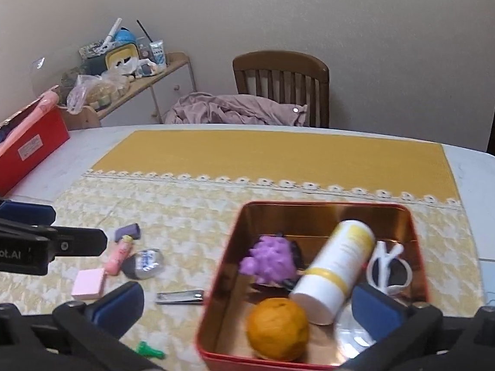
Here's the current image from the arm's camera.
**Question:** Suppose a robot must pull the red tin seen at 413,245, not push it, so it ends up further off-centre in the image. Which side of the red tin seen at 413,245 should the gripper hold, right or left? Return JSON.
**Answer:** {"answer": "right"}

**Question:** Numbering the items starting from the image's left edge, which gets number 1, the purple toy seen at 268,258 or the pink block seen at 89,284? Return JSON.
**Answer:** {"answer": "the pink block"}

**Question:** Would turning the camera right reduce the error in centring the pink block seen at 89,284? Return JSON.
**Answer:** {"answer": "no"}

**Question:** If a grasp were aimed at the exact centre of this view, on which side of the red tin seen at 413,245 would the gripper close, left or right? Return JSON.
**Answer:** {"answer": "left"}

